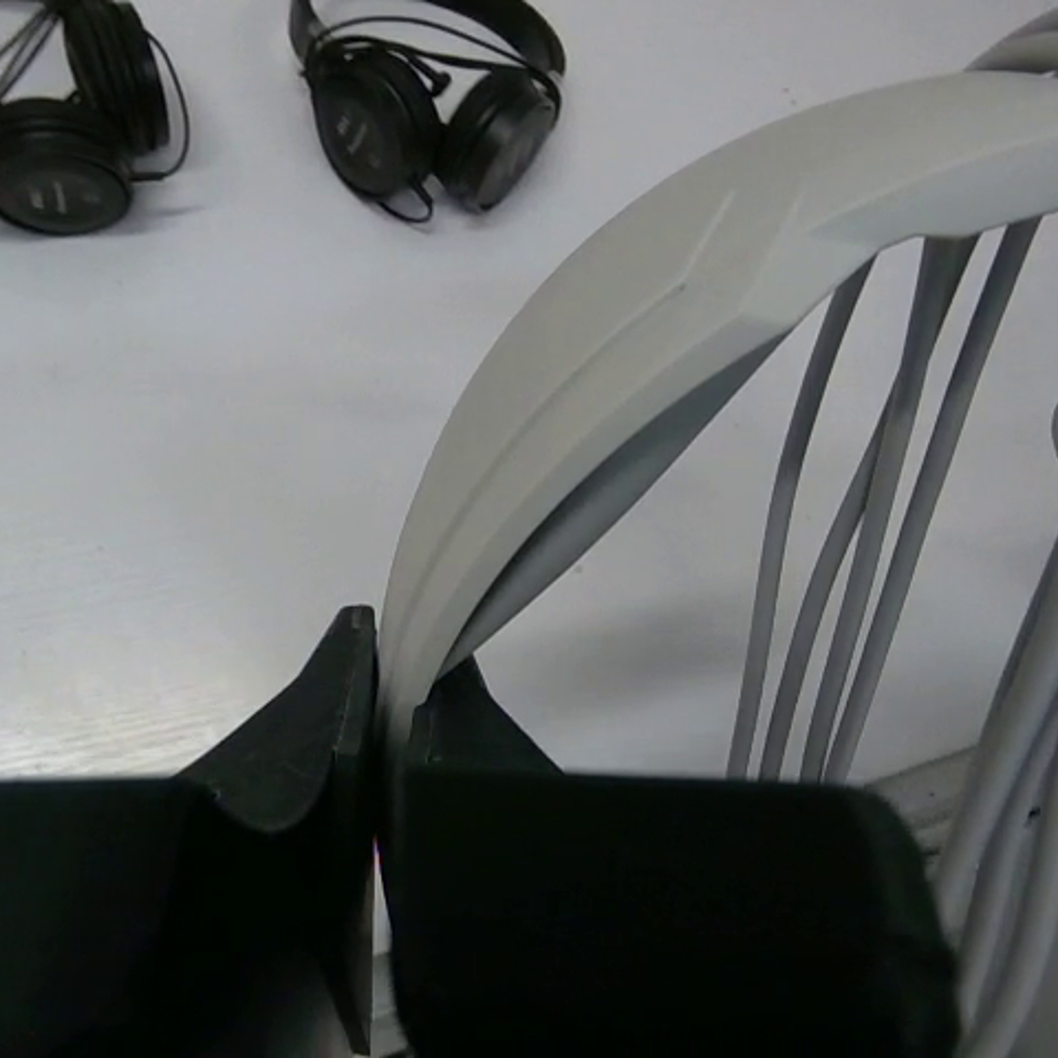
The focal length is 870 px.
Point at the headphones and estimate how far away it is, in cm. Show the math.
Position in the image: (375, 87)
Opposite edges: (314, 111), (558, 111)
Size in pixels = 558 − 314 = 244 px
True size ≈ 12.7 cm
Distance from the camera = focal length × true size / size in pixels = 870 × 12.7 / 244 = 45.3 cm
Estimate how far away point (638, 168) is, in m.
0.513
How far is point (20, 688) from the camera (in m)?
0.368
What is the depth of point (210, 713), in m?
0.380
